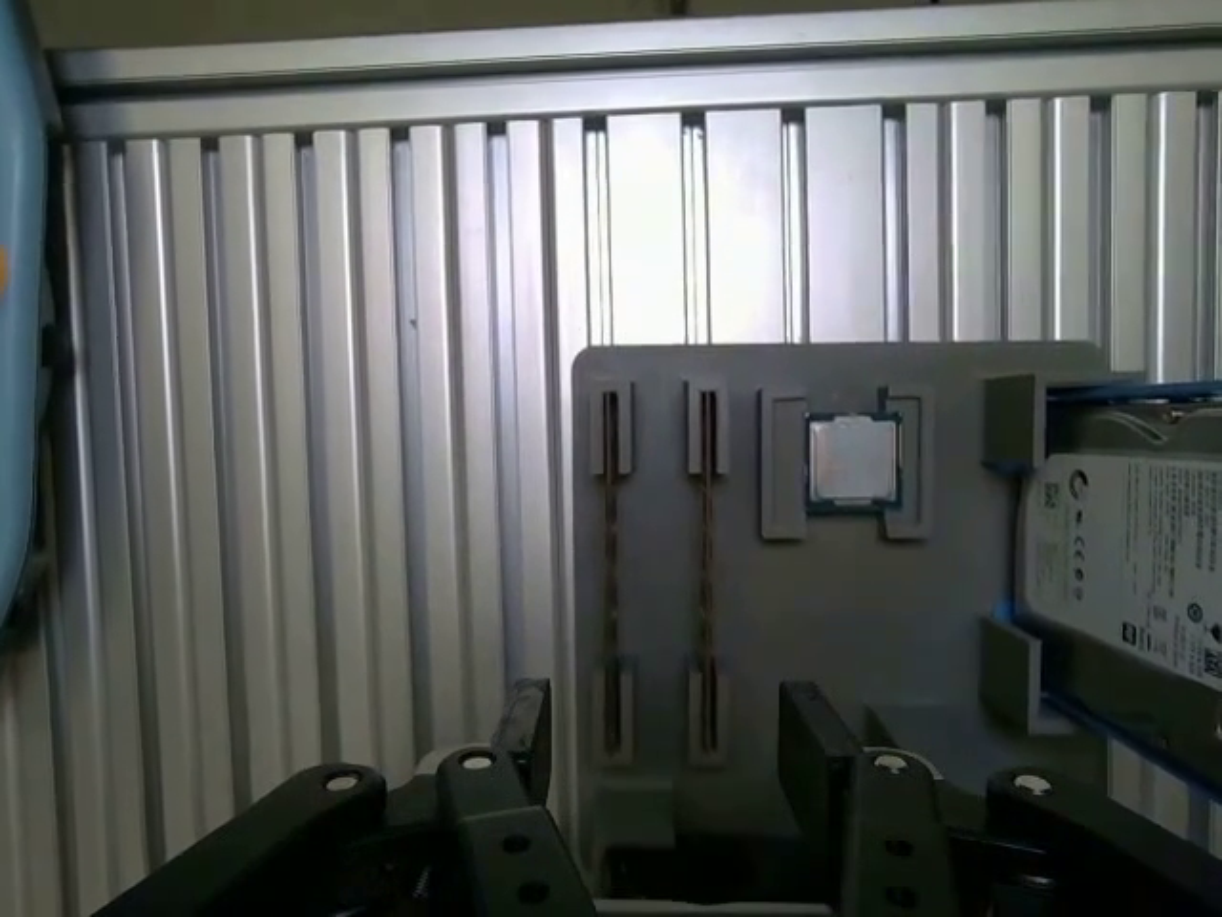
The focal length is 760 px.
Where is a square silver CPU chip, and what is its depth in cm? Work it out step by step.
Pixel: (854, 457)
Endpoints: (852, 416), (855, 511)
Apparent span = sqrt((855 - 852)^2 + (511 - 416)^2) = 95 px
Physical span ≈ 3.6 cm
Depth = focal length * physical span / apparent span = 760 * 3.6 / 95 = 28.8 cm
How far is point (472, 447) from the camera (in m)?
0.307
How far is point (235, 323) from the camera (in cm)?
31.0
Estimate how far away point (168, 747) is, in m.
0.320
